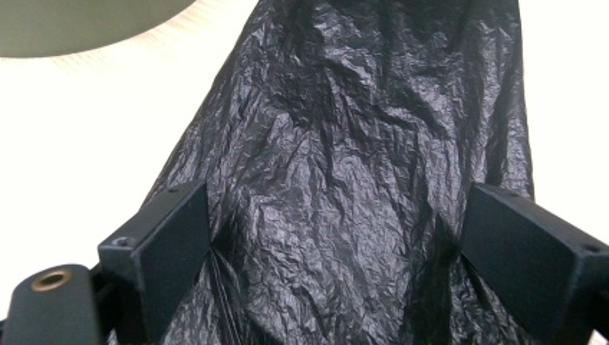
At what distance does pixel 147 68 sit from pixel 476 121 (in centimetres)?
13.9

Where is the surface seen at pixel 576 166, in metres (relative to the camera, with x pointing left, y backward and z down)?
(-0.100, -0.114, -0.002)

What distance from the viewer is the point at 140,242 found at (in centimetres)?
6.0

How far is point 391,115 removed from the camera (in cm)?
11.9

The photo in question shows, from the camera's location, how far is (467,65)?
0.430 feet

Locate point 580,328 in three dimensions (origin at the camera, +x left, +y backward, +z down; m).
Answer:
(-0.054, -0.061, 0.031)

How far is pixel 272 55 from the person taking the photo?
0.447 ft

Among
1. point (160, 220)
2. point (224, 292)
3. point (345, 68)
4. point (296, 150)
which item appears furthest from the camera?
point (345, 68)

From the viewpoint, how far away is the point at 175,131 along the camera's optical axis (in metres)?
0.117

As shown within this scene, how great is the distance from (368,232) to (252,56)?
0.088 m

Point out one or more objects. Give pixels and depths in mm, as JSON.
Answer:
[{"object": "bag", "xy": [345, 143], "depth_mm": 113}]

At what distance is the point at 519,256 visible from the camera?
71 mm

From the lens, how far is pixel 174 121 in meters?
0.122

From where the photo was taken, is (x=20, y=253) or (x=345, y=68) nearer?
(x=20, y=253)

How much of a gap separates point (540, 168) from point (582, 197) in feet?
0.053

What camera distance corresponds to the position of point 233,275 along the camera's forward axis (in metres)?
0.091

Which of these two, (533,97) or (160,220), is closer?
(160,220)

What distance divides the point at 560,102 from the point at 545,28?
0.049m
